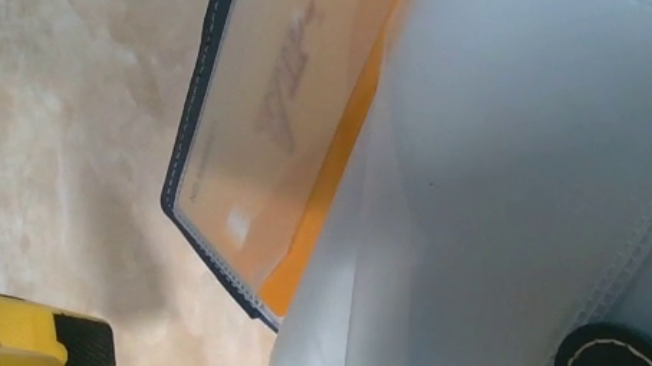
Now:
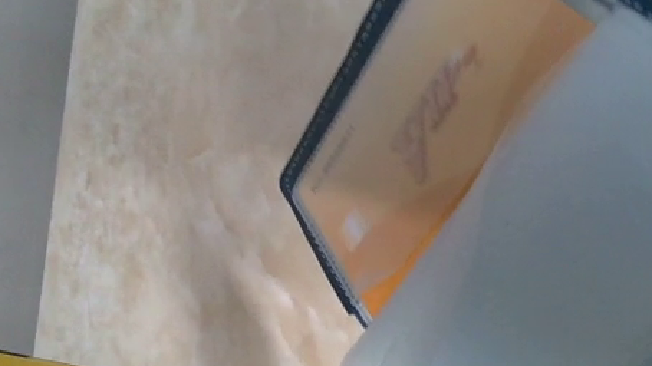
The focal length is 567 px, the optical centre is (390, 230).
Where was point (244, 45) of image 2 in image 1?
out of view
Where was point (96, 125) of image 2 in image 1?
out of view
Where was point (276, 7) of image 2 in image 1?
out of view
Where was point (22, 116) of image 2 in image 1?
out of view
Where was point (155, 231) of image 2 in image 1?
[19, 52]
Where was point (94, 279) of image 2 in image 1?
out of view
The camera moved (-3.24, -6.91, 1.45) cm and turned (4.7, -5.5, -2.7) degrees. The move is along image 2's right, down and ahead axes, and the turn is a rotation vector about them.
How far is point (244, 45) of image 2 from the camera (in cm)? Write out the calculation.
Match in image 1: out of view, so can't triangulate
Depth ≈ 21.9 cm
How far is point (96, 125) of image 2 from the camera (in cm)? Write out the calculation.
Match in image 1: out of view, so can't triangulate
Depth ≈ 33.9 cm
